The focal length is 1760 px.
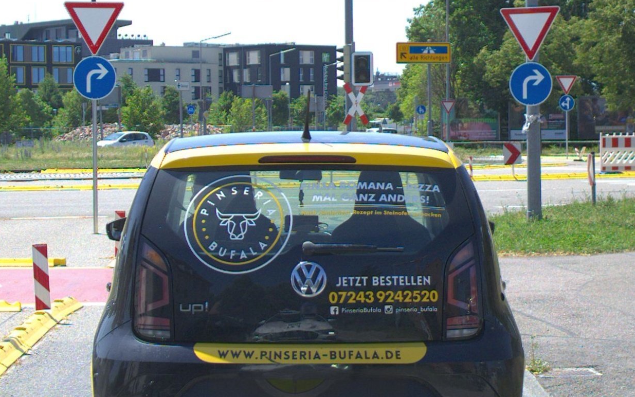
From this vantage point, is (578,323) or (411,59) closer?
(578,323)

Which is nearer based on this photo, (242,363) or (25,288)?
(242,363)

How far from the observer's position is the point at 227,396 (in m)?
6.04

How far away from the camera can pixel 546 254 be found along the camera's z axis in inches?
826

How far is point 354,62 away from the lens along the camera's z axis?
170ft

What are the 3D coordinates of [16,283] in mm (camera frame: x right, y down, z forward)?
(-2888, 807, 16869)

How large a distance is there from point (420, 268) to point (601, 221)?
1823 cm

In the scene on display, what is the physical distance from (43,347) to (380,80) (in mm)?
40159

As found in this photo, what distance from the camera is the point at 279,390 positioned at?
6.07 meters

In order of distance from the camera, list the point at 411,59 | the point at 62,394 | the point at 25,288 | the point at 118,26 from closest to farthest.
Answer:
1. the point at 62,394
2. the point at 25,288
3. the point at 118,26
4. the point at 411,59

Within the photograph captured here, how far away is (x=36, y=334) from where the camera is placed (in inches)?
477

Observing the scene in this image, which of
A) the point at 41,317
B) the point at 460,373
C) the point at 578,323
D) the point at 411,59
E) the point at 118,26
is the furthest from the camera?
the point at 411,59

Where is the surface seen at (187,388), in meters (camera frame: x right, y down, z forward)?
(-0.45, 0.65, 6.07)

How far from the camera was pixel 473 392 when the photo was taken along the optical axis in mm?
6110

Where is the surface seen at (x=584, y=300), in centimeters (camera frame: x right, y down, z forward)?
(217, 82, 1438)

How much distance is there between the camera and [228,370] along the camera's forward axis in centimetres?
609

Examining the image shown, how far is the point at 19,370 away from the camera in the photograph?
1073 cm

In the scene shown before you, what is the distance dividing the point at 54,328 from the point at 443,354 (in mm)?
7448

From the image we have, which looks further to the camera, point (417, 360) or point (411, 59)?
point (411, 59)

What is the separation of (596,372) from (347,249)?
411 centimetres

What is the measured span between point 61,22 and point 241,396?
19.0 meters

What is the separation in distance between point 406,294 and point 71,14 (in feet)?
61.8

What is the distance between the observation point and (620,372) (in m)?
10.3
